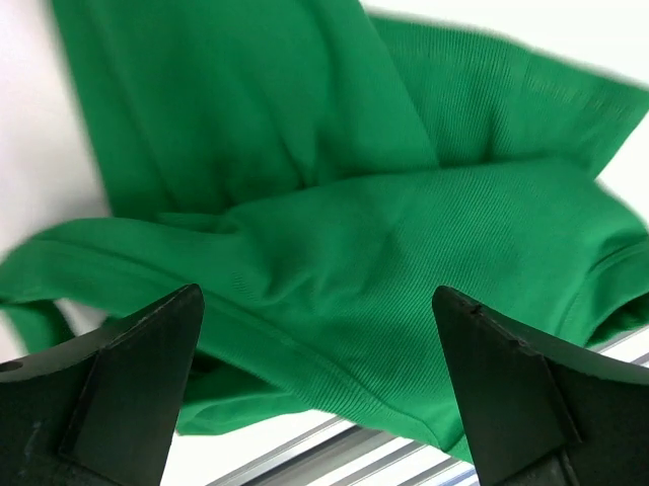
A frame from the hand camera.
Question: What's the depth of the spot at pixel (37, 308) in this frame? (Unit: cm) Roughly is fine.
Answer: 17 cm

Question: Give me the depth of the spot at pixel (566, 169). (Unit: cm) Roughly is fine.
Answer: 19 cm

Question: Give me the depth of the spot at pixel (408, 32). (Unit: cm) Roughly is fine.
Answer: 18 cm

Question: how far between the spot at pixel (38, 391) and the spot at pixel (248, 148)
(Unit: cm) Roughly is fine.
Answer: 13 cm

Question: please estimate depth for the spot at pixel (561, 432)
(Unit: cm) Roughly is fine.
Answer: 7 cm

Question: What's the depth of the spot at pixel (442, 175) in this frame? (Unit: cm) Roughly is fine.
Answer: 18 cm

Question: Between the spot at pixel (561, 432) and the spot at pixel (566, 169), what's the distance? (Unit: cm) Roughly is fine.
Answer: 15 cm

